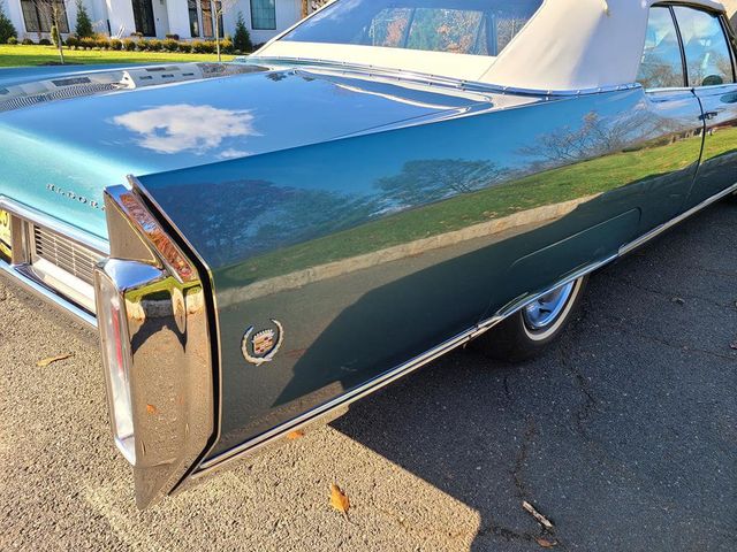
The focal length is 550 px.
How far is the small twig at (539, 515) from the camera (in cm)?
145.0
